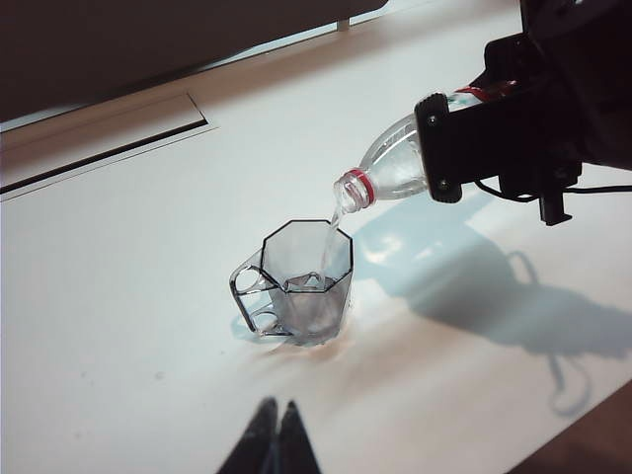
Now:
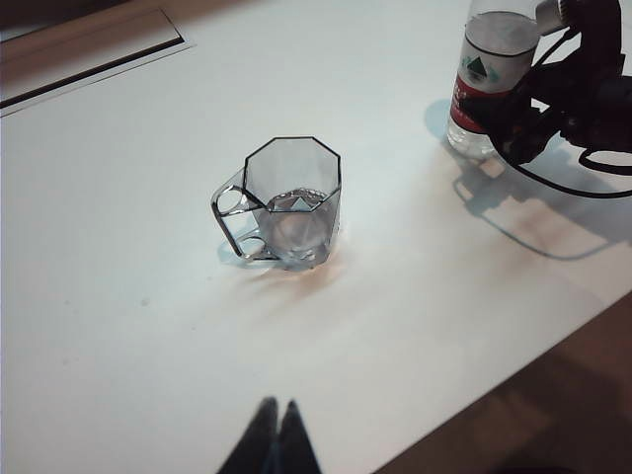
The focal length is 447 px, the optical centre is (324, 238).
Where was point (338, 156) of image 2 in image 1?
[350, 239]
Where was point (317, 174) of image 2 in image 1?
[330, 255]
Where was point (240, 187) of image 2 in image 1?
[257, 267]
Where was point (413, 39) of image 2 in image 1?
hidden
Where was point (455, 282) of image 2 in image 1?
[463, 361]
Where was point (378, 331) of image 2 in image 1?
[388, 410]
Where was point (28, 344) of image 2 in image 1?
[43, 416]
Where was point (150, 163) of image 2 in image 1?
[170, 237]
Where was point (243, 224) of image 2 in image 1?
[257, 300]
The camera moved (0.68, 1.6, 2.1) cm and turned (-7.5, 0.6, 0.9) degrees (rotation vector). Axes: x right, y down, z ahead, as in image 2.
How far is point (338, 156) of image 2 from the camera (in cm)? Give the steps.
Same point in image 1: (350, 239)
Lens distortion: small
Corrected for the turn = (350, 239) rotated by (7.5, -0.6, -0.9) degrees = (345, 180)
Disparity in y = 180 - 156 = 24 px
Pixels from centre = 180 - 238 = -58 px
Depth = (focal length * move down - pixels from centre * move ahead) / disparity = (447 * 1.6 - (-58) * 2.1) / 24 = (715.2 - (-121.8)) / 24 = 837 / 24 = 34.9 cm
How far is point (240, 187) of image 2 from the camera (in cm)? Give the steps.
Same point in image 1: (257, 267)
Lens distortion: small
Corrected for the turn = (257, 267) rotated by (7.5, -0.6, -0.9) degrees = (252, 209)
Disparity in y = 209 - 187 = 22 px
Pixels from centre = 209 - 238 = -29 px
Depth = (focal length * move down - pixels from centre * move ahead) / disparity = (447 * 1.6 - (-29) * 2.1) / 22 = (715.2 - (-60.9)) / 22 = 776.1 / 22 = 35.3 cm
